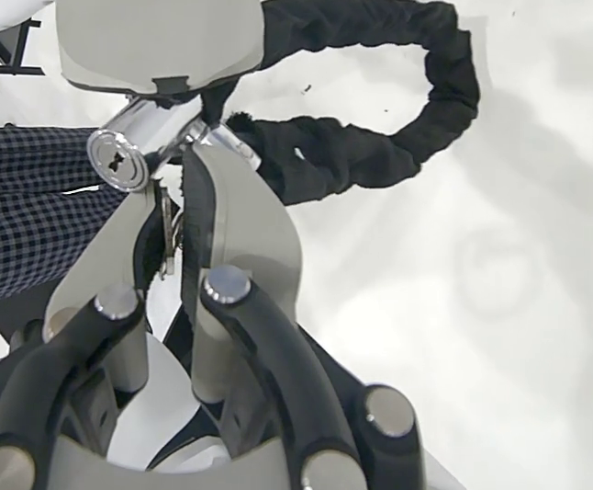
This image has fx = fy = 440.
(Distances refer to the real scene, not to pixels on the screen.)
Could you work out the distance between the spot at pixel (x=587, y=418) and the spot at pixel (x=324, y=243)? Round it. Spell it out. Twenty-four centimetres.
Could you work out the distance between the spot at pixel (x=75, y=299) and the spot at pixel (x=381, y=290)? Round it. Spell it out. Thirty-eight centimetres.
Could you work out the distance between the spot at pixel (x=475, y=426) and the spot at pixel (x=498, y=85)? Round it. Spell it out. Twenty-nine centimetres.
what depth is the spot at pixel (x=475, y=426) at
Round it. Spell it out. Forty-four centimetres.
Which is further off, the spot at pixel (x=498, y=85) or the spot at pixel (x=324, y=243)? The spot at pixel (x=324, y=243).
